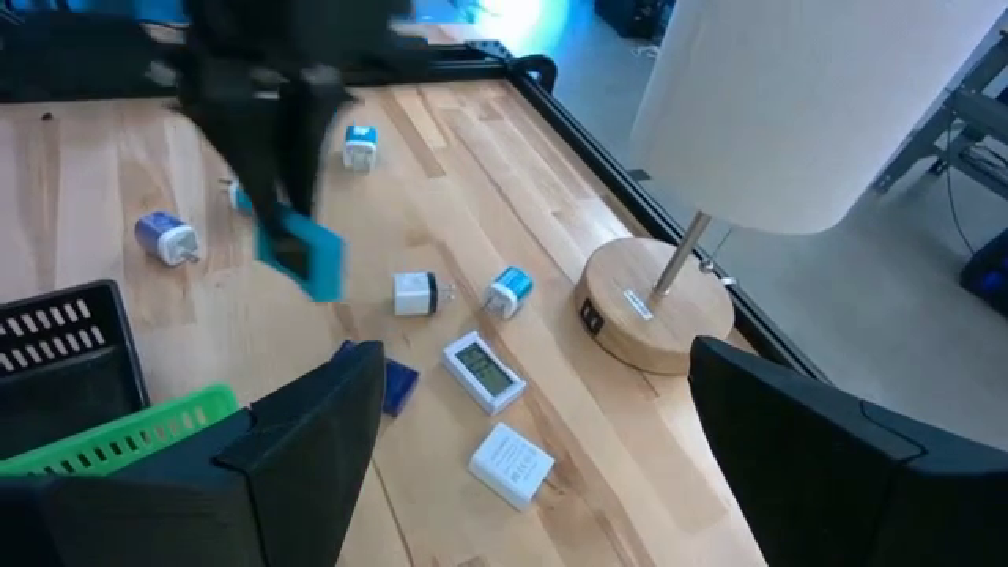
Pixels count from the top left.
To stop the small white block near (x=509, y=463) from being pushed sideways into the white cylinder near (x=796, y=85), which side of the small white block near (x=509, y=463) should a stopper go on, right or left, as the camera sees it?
Right

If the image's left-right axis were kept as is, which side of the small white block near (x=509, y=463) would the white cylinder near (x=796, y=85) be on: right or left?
Right

